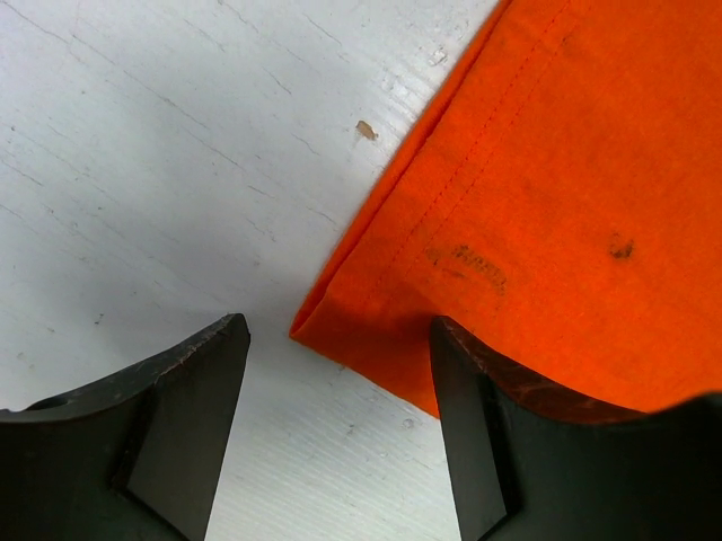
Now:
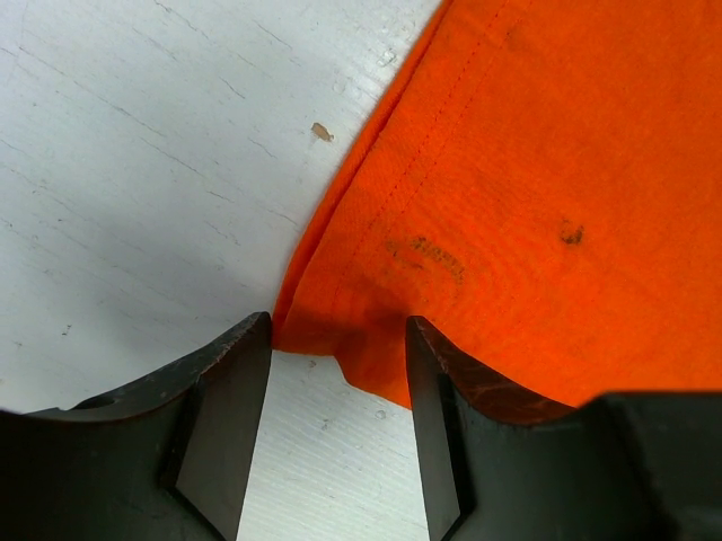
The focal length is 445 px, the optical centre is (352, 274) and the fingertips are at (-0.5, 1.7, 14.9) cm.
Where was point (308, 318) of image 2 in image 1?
[336, 320]
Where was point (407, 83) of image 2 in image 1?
[458, 88]
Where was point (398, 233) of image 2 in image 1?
[441, 241]
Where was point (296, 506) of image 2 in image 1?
[315, 512]
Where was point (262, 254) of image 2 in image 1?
[298, 251]
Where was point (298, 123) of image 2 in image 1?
[343, 120]
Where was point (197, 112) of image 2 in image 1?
[243, 105]
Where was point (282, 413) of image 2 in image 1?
[307, 415]
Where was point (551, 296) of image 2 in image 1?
[596, 312]
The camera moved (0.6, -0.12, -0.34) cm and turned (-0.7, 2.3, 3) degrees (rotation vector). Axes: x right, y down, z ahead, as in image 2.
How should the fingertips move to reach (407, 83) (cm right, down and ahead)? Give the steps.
In image 1: (458, 88)
Lens distortion: small
Corrected for the turn = (458, 88) rotated by (0.7, -2.3, -3) degrees = (430, 78)
Shift in x = 430 - 407 = 23 px
Pixels from centre = 430 - 352 = 78 px
Depth = (focal length · move right - pixels from centre · move ahead) / shift = (445 · 0.6 - 78 · (-0.34)) / 23 = (267 - (-26.52)) / 23 = 293.52 / 23 = 12.8 cm
Right of the camera = (x - centre x) · depth / focal length = (407 - 352) · 12.8 / 445 = 1.6 cm
Down from the camera = (y - centre y) · depth / focal length = (83 - 274) · 12.8 / 445 = -5.5 cm
Offset = (right, down, depth) - fingertips = (1.6, -5.5, 12.8) - (-0.5, 1.7, 14.9) = (2.1, -7.2, -2.1) cm
Would closing now pinch that exact spot? no
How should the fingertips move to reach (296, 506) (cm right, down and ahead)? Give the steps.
In image 1: (315, 512)
Lens distortion: small
Corrected for the turn = (315, 512) rotated by (0.7, -2.3, -3) degrees = (310, 508)
Shift in x = 310 - 296 = 14 px
Pixels from centre = 310 - 352 = -42 px
Depth = (focal length · move right - pixels from centre · move ahead) / shift = (445 · 0.6 - (-42) · (-0.34)) / 14 = (267 - 14.28) / 14 = 252.72 / 14 = 18.1 cm
Right of the camera = (x - centre x) · depth / focal length = (296 - 352) · 18.1 / 445 = -2.3 cm
Down from the camera = (y - centre y) · depth / focal length = (506 - 274) · 18.1 / 445 = 9.4 cm
Offset = (right, down, depth) - fingertips = (-2.3, 9.4, 18.1) - (-0.5, 1.7, 14.9) = (-1.8, 7.7, 3.2) cm
Would closing now pinch that exact spot? no
